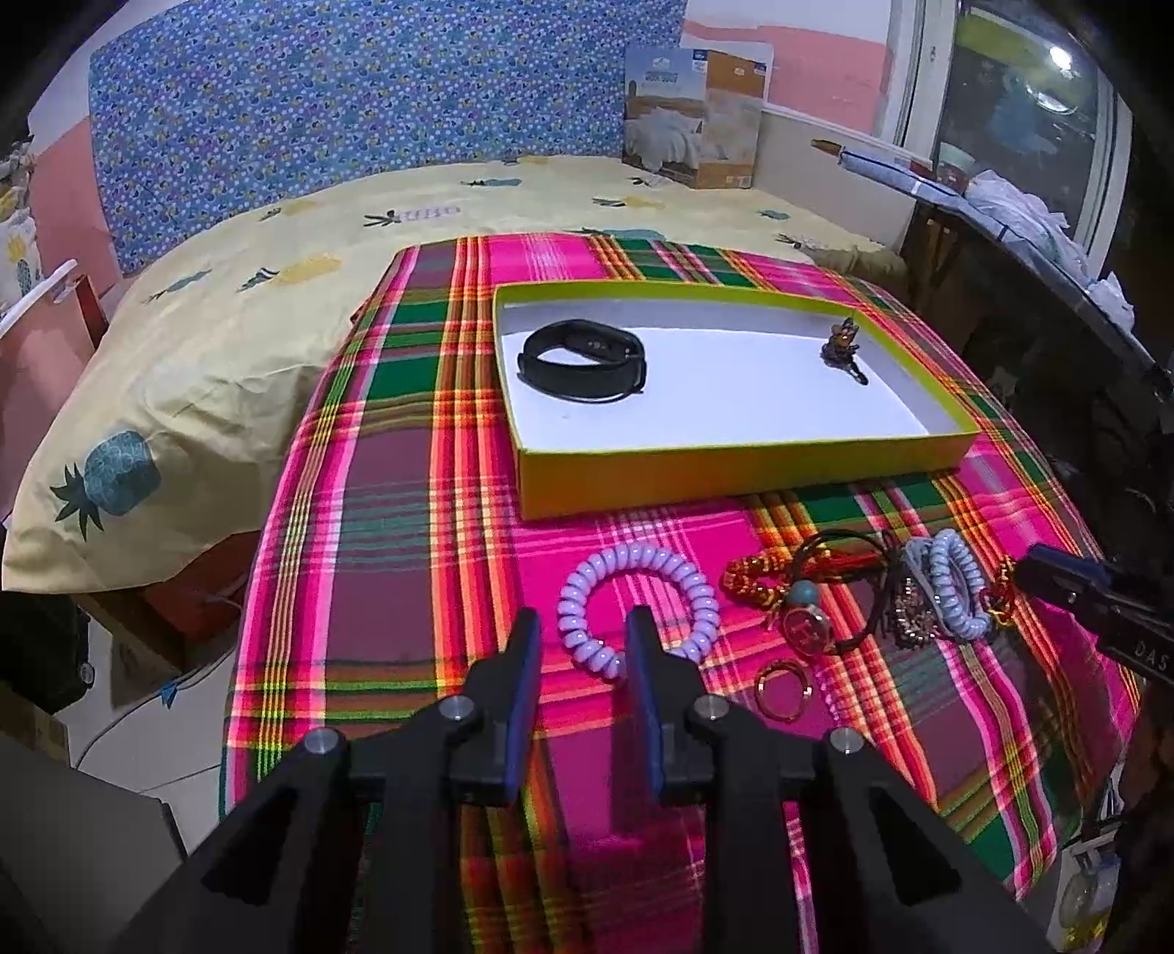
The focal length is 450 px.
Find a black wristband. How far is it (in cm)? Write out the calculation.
Pixel: (617, 372)
Endpoints: (518, 359), (644, 359)
Span in pixels = 644 - 518 = 126 px
True span ≈ 6.3 cm
Depth = focal length * true span / span in pixels = 450 * 6.3 / 126 = 22.5 cm
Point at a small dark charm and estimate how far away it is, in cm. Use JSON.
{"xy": [841, 349], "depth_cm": 26.4}
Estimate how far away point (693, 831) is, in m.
0.10
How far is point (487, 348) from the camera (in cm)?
24.8
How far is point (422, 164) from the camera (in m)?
1.01
